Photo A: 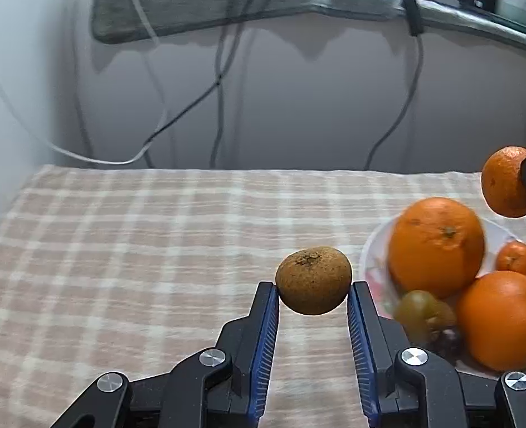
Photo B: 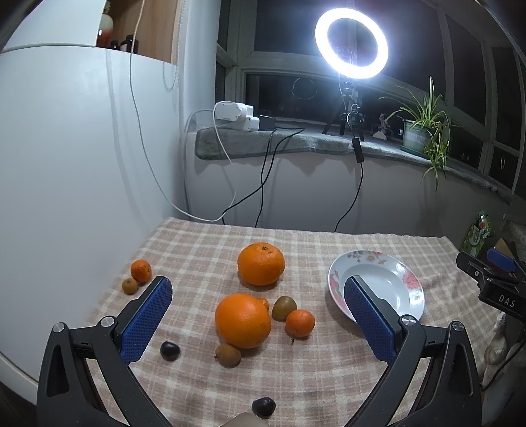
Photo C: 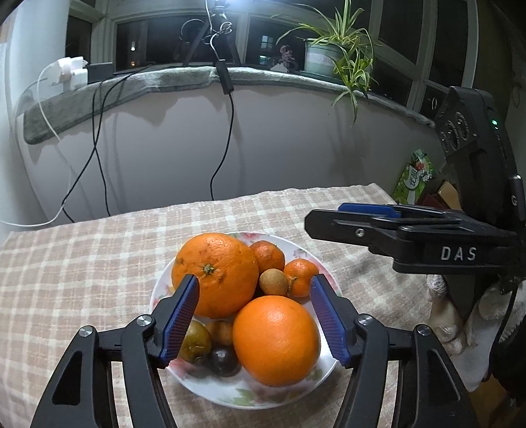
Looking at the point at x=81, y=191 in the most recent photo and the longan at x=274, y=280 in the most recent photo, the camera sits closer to the longan at x=274, y=280 in the most recent photo.
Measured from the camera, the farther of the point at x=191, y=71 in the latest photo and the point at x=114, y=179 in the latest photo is the point at x=114, y=179 in the latest photo.
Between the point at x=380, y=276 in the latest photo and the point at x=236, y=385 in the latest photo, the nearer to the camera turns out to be the point at x=236, y=385 in the latest photo.
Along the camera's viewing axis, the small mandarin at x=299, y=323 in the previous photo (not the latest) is 22.2 cm out.
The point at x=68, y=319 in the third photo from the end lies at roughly 22.5 cm from the camera.
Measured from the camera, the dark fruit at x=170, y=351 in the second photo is 18.3 cm away.
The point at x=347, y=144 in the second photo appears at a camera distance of 50.3 cm.
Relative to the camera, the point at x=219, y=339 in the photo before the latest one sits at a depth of 22.4 cm.
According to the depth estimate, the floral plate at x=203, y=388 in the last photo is 11.4 cm from the camera.
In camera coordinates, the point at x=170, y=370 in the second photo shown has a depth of 17.1 cm.
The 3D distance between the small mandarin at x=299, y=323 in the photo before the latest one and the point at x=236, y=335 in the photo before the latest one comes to 8.0 cm.
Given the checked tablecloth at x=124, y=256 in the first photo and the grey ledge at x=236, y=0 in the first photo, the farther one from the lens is the grey ledge.
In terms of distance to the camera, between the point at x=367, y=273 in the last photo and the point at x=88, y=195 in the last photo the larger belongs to the point at x=88, y=195 in the last photo.
